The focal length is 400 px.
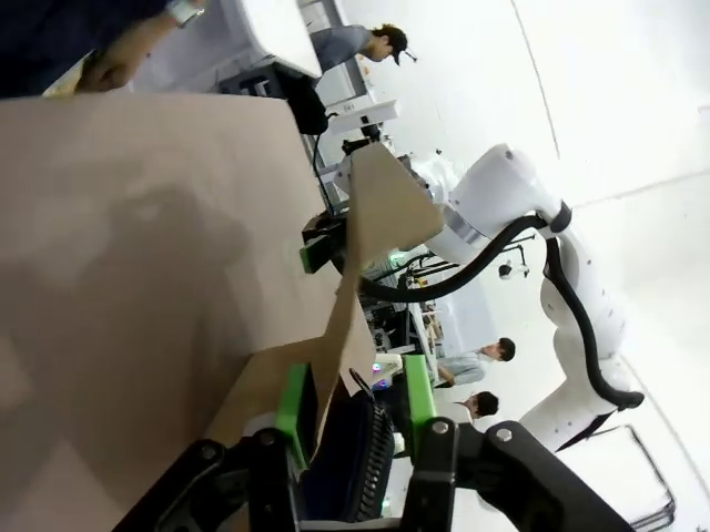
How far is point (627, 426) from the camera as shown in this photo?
8.175 feet

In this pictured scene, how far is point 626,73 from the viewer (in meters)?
3.069

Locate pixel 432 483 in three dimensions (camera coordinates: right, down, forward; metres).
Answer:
(0.019, 0.055, 0.093)

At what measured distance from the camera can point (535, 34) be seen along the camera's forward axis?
3.172 metres

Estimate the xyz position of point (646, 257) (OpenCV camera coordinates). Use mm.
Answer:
(3186, -165, 3648)

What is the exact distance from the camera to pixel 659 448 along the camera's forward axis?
2.161 m

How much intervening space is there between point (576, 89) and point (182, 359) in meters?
4.218

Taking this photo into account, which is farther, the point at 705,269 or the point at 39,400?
the point at 705,269

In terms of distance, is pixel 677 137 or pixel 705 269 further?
pixel 705 269

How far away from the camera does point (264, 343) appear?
1.438 feet

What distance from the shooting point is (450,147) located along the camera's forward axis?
12.235ft

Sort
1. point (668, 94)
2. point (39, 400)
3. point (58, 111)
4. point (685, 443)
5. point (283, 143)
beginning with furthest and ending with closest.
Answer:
point (668, 94) → point (685, 443) → point (283, 143) → point (58, 111) → point (39, 400)

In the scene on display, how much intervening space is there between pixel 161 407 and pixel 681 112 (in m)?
4.852

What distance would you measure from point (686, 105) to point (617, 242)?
5.791ft

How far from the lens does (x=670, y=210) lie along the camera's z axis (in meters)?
3.412

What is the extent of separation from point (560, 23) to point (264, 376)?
425.7 cm

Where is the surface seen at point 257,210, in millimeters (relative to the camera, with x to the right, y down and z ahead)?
(-130, -81, 508)

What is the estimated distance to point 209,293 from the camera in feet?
1.184

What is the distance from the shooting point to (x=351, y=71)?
293.7 centimetres

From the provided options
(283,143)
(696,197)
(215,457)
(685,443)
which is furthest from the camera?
(696,197)

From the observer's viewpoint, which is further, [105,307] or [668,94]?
[668,94]

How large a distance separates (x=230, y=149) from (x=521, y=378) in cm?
303.6

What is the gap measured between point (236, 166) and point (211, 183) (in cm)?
7.9
